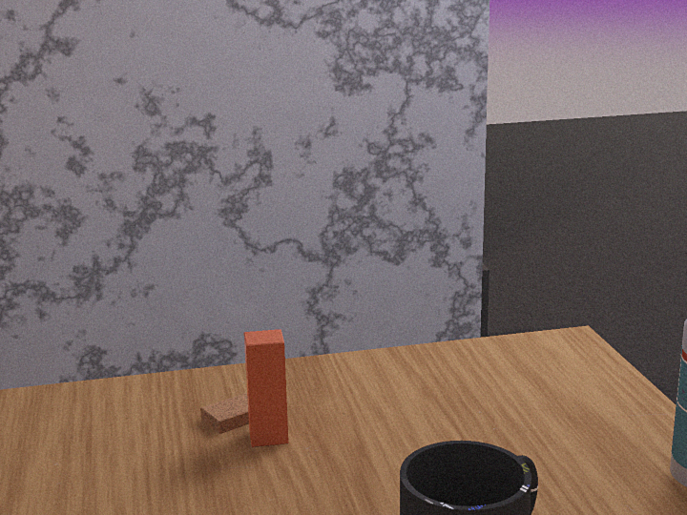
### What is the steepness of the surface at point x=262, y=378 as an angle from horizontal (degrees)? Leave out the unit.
90

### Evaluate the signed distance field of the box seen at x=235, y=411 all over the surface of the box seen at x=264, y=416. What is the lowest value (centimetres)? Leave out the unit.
1.1

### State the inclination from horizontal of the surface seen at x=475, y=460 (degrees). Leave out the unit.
90

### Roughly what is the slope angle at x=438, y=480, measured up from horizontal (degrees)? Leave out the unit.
90

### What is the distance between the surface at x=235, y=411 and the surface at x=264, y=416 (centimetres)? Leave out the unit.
5.0

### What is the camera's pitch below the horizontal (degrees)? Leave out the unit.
20

